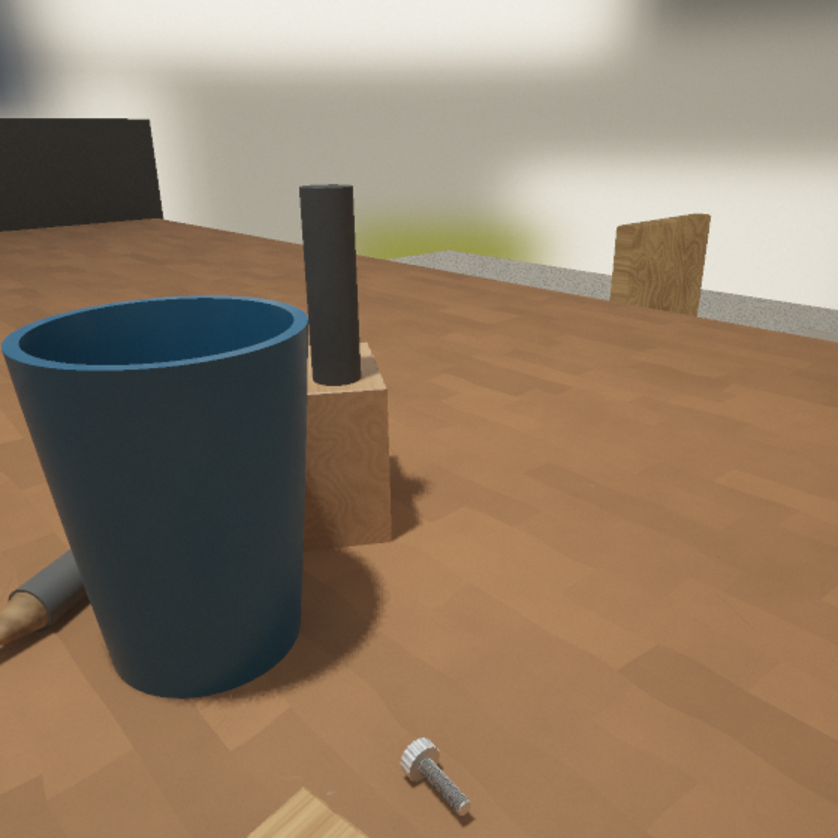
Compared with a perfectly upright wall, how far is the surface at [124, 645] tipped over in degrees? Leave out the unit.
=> 6
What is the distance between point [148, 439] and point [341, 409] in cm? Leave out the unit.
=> 10
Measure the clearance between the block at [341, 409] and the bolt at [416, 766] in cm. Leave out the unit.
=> 10
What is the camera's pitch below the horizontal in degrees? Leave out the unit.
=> 22
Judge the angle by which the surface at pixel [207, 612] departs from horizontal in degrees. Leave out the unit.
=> 84
